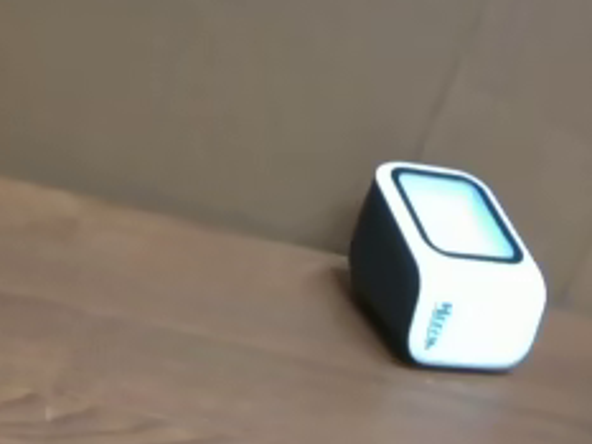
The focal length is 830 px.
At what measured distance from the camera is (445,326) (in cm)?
51.6

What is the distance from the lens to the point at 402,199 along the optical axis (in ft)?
1.766

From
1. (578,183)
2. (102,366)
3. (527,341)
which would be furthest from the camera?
(578,183)

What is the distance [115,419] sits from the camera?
38.3 centimetres

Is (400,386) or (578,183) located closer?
(400,386)

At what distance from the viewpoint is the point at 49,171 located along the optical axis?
60.0cm

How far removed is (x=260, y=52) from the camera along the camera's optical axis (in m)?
0.578

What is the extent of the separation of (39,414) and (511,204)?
0.394 meters

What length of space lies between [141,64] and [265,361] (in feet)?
0.763

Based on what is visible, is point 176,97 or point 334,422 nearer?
point 334,422

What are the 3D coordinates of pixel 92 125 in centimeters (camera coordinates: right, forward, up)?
(-14.6, 59.0, 7.0)

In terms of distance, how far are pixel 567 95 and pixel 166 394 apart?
354 millimetres

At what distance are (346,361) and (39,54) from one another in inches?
11.63

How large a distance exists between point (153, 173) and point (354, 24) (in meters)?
0.171

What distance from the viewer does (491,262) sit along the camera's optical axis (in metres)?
0.518

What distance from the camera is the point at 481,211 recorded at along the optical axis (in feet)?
1.824

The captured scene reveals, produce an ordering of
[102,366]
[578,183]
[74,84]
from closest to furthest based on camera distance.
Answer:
1. [102,366]
2. [74,84]
3. [578,183]

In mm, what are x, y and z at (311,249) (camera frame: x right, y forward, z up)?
(9, 638, -22)

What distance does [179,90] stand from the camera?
1.916 feet

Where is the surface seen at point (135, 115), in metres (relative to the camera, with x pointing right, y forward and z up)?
(-0.115, 0.589, 0.076)

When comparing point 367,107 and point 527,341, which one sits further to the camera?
point 367,107

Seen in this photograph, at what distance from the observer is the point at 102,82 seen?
57.8 cm

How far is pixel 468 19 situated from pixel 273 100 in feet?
0.439
